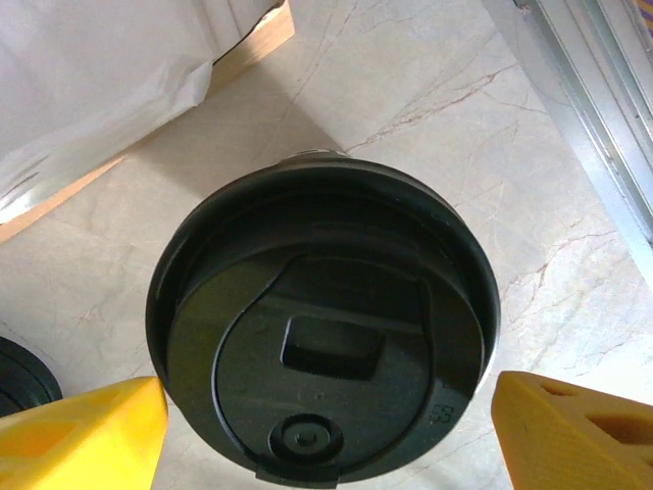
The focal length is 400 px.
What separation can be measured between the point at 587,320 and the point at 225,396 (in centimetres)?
22.3

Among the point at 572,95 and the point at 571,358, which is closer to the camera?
the point at 572,95

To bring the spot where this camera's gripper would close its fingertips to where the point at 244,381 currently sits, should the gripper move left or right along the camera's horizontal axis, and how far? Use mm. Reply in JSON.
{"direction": "left", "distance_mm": 19}

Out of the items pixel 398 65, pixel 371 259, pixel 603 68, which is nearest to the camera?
pixel 371 259

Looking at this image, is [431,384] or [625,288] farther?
[625,288]

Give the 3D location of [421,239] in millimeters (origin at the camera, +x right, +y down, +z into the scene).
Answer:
(22, -2, 87)

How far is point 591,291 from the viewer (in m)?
0.222

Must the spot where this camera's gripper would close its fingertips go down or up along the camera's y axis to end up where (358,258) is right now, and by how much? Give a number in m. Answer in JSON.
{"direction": "up", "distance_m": 0.033}

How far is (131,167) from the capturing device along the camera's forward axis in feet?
0.632

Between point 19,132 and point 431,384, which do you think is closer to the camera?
point 431,384

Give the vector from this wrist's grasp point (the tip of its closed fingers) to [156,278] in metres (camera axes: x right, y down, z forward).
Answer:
(-0.041, -0.028, 0.002)

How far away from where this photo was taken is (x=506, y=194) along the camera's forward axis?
0.657ft

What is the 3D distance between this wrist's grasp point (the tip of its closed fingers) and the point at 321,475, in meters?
0.025

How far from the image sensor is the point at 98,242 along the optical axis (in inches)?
8.14

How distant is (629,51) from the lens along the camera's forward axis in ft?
0.676

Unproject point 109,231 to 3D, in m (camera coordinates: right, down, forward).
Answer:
(-0.109, -0.008, 0.205)

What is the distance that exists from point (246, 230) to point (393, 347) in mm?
40

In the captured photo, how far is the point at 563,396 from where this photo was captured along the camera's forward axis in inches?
2.99

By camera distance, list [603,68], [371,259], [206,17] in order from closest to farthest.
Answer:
[371,259] → [206,17] → [603,68]

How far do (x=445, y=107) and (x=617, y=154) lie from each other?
0.101 meters

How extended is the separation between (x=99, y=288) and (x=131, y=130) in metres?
0.139

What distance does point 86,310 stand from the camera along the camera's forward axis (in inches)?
8.75

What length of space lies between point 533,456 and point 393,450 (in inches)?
1.25

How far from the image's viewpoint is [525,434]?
8.0 cm

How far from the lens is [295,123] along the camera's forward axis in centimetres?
18.6

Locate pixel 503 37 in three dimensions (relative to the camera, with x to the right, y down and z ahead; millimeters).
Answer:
(80, -92, 174)

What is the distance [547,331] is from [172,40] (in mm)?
240
